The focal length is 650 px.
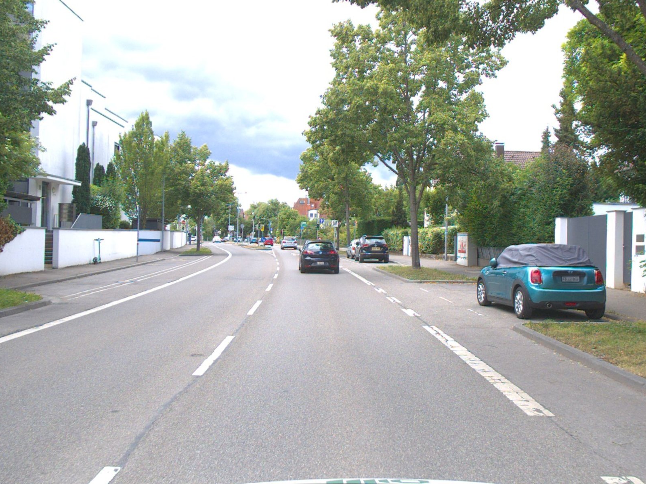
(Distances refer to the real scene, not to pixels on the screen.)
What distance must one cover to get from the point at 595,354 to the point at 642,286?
10.3 m

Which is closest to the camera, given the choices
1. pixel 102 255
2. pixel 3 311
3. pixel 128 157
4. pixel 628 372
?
pixel 628 372

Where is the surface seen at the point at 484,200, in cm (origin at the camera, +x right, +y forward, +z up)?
(763, 3057, 188)

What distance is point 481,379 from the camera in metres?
7.12

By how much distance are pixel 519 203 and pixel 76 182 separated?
22.4 meters

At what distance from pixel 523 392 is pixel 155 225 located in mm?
49675

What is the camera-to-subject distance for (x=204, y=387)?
6.80 m

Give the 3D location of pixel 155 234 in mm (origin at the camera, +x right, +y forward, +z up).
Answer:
(-13217, 51973, 523)

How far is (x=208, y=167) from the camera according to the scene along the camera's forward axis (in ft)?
181

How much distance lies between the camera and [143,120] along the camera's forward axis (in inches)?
2061

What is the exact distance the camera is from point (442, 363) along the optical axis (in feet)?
26.6

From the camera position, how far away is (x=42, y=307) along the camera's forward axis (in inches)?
583

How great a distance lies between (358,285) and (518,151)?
153 ft

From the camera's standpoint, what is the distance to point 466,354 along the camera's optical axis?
28.7 feet

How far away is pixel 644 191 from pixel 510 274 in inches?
159

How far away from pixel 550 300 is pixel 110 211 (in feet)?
96.2

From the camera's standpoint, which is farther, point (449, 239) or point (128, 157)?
point (128, 157)

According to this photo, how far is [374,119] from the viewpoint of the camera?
27.1 m

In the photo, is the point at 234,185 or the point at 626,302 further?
the point at 234,185

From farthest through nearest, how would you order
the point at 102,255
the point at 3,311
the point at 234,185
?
1. the point at 234,185
2. the point at 102,255
3. the point at 3,311

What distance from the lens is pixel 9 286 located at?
19414 mm

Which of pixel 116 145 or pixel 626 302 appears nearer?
pixel 626 302

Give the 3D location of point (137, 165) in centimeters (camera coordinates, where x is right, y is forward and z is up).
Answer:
(-1458, 5164, 577)
